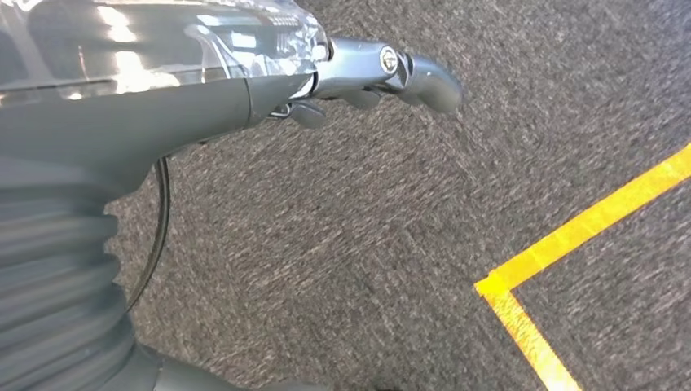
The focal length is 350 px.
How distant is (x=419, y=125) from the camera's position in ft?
2.44

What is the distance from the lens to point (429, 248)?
690 mm

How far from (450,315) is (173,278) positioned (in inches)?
21.90

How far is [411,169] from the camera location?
725 mm

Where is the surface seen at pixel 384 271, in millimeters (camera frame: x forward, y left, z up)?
(688, -74, -154)

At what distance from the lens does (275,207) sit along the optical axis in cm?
73.0

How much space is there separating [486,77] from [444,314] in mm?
500

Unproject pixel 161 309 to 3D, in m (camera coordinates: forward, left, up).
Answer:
(0.703, 0.372, -0.236)

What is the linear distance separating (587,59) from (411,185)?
1.512ft

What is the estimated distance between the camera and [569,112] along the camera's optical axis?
28.44 inches

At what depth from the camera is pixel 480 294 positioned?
0.66m

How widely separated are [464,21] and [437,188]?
385 mm

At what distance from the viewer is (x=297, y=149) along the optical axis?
75.1 cm

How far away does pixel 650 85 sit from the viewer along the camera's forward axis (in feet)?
2.30

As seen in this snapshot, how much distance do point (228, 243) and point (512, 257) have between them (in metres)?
0.56

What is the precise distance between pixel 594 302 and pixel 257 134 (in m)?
0.74

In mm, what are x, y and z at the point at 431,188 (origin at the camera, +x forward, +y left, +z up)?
(714, -173, 9)

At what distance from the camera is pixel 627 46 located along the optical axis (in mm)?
723
